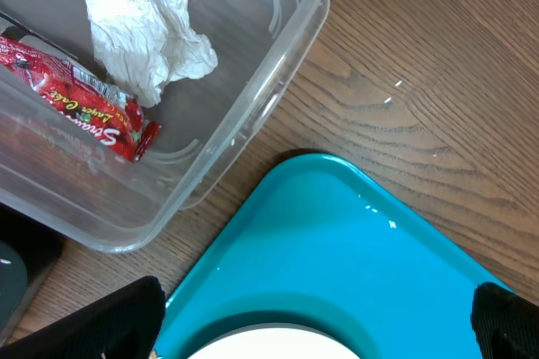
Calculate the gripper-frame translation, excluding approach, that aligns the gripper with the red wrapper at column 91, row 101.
Left by 5.3 inches and up by 1.2 inches.
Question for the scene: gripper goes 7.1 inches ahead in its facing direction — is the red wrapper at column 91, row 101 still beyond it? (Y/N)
N.
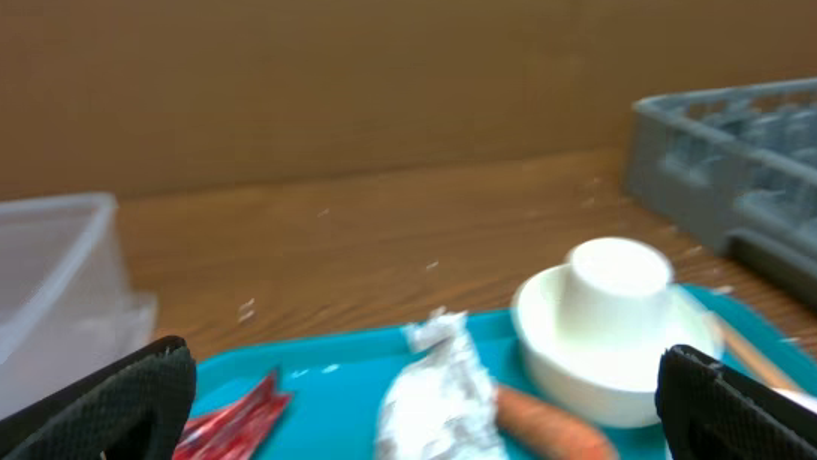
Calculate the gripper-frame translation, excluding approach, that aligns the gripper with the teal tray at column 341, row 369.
Left by 2.3 inches and down by 7.2 inches.
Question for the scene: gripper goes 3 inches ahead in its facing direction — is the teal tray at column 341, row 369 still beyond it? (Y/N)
Y.
